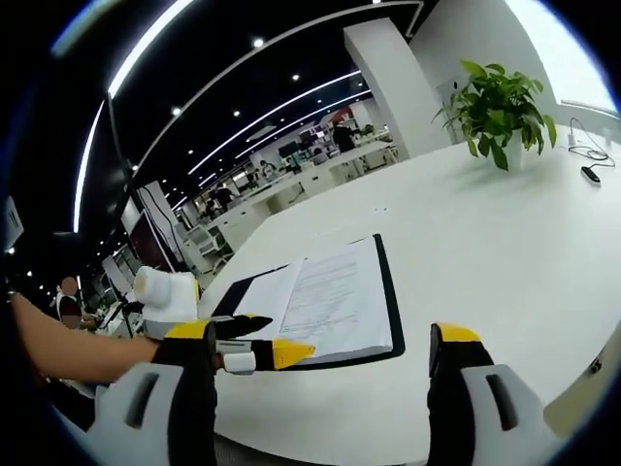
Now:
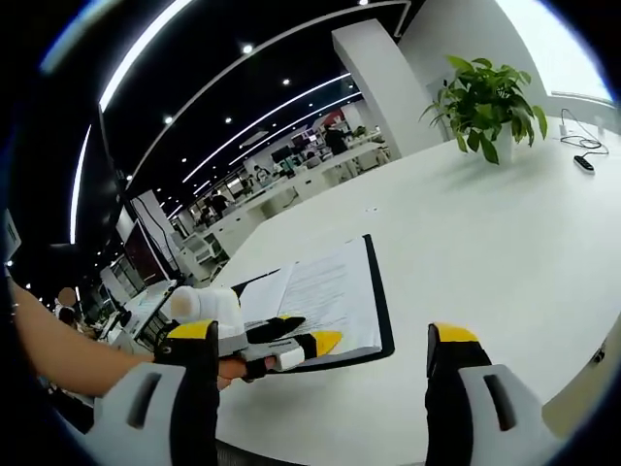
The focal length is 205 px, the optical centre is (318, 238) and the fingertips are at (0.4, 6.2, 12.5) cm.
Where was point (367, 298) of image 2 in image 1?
[377, 297]
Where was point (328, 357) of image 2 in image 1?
[336, 355]
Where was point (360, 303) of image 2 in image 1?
[371, 301]
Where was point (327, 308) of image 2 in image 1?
[337, 305]
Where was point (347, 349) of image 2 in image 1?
[357, 348]
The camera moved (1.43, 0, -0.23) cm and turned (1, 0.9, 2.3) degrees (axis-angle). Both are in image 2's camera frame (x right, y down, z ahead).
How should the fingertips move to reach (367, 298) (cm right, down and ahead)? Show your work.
Match in image 1: (377, 297)
Lens distortion: small
With the camera's turn undone = (377, 297) rotated by (-1, -0.9, -2.3) degrees = (376, 298)
Shift in x = 376 - 367 = 9 px, too small to triangulate
Depth ~ 29.6 cm
Right of the camera ~ 7.3 cm
Down from the camera ~ 9.2 cm
Offset = (right, down, depth) - fingertips = (7.3, 9.2, 29.6) - (0.4, 6.2, 12.5) = (6.9, 3.0, 17.1) cm
Between the fingers? no
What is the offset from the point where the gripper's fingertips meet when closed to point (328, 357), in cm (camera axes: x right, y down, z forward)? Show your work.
Match in image 1: (336, 355)
Lens distortion: too large to triangulate
Depth ~ 23.5 cm
Right of the camera ~ 1.2 cm
Down from the camera ~ 15.6 cm
Offset = (right, down, depth) - fingertips = (1.2, 15.6, 23.5) - (0.4, 6.2, 12.5) = (0.8, 9.4, 11.0) cm
Between the fingers? no
